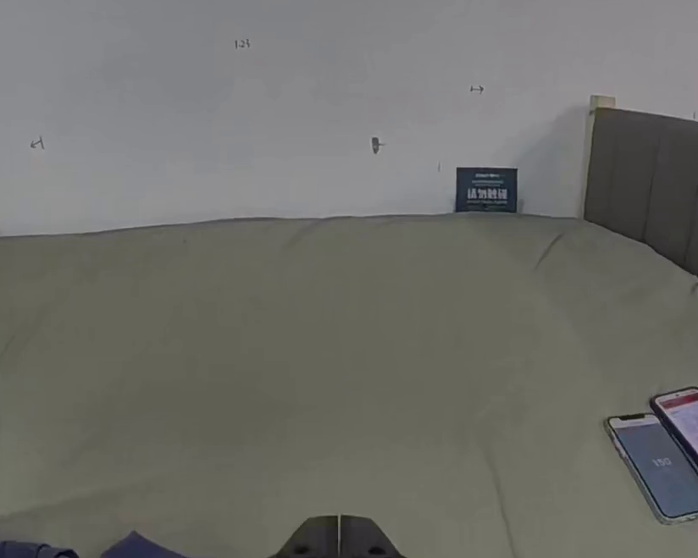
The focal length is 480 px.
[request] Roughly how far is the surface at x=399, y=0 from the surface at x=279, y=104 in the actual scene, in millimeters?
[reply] 413
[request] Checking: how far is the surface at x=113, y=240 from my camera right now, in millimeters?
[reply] 1093
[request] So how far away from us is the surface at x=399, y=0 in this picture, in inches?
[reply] 43
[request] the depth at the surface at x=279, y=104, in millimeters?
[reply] 1190
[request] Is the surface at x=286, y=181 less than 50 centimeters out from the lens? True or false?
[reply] false
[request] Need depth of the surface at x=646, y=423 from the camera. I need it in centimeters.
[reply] 44
